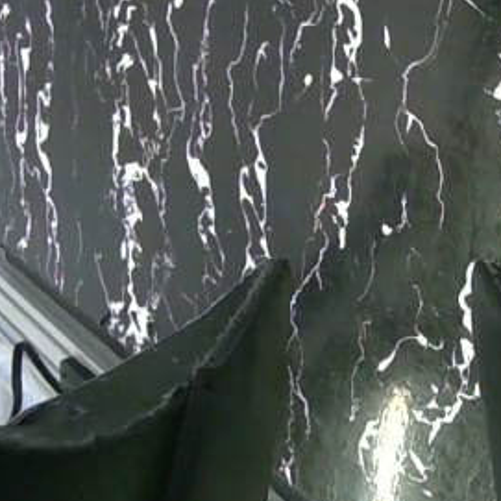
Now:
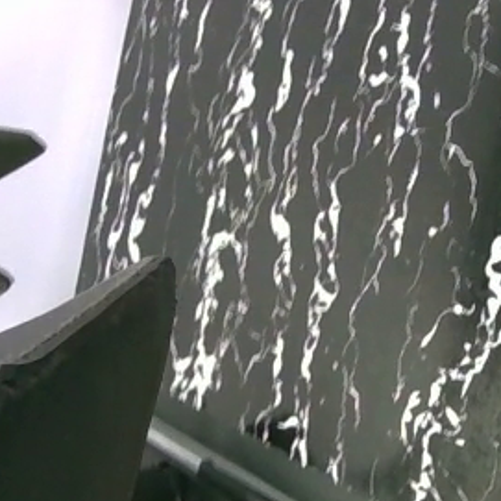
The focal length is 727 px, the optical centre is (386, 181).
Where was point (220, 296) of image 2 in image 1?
[143, 241]
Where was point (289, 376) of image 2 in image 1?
hidden
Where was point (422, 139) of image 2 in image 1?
[368, 93]
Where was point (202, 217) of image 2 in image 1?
[109, 136]
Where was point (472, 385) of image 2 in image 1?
[441, 434]
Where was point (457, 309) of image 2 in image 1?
[421, 339]
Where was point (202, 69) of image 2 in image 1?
out of view
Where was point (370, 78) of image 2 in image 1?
out of view
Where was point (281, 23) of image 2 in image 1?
out of view
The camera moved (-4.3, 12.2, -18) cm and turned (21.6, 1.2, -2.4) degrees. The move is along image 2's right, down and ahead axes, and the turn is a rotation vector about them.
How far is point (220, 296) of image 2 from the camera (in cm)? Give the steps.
Same point in image 1: (143, 241)
Lens distortion: small
With the camera's turn undone = (143, 241) rotated by (-21.6, -1.2, 2.4) degrees = (89, 530)
Parallax in y = 530 − 296 = 234 px
Pixels from centre = 530 − 181 = 349 px
Depth = (focal length × move down − pixels from centre × move ahead) / parallax = (727 × 12.2 − 349 × (-18)) / 234 = (8869.4 − (-6282)) / 234 = 15151.4 / 234 = 64.7 cm
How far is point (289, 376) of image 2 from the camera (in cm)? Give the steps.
Same point in image 1: hidden, so can't triangulate
Depth by eye ≈ 58.1 cm
